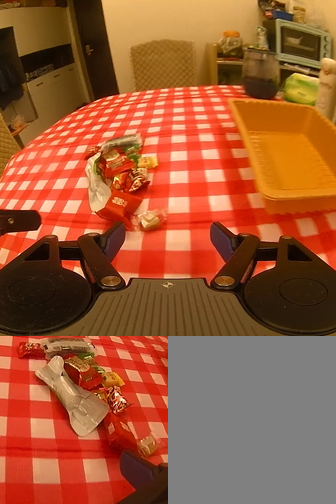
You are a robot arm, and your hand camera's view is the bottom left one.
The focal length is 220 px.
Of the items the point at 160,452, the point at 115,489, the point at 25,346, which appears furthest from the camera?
the point at 25,346

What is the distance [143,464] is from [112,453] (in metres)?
0.145

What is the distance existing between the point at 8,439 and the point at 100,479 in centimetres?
10.8

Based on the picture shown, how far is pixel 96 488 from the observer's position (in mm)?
228

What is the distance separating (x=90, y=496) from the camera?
22.1cm

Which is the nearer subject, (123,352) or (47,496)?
(47,496)

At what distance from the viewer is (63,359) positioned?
1.063ft

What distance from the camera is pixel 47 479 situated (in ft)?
0.712

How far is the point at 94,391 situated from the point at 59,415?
5.9cm

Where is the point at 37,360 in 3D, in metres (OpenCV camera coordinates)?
(-0.069, -0.090, 0.322)

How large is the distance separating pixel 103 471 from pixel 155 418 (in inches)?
5.25

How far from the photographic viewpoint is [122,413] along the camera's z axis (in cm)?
30.7

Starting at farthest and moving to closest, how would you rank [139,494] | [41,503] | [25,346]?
[25,346] > [41,503] > [139,494]

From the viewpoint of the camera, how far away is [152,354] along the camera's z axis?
0.437 meters

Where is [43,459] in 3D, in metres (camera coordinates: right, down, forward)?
(-0.042, 0.042, 0.229)

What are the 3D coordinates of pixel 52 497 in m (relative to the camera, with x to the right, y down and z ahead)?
(-0.028, 0.076, 0.208)

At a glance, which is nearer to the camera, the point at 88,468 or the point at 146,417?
the point at 88,468

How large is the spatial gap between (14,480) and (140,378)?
0.888 ft

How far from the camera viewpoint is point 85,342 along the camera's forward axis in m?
0.361

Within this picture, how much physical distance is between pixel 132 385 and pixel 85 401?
12.3 cm

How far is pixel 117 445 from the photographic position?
0.248 m

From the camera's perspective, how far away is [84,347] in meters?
0.346

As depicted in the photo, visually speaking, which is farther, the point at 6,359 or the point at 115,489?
the point at 6,359
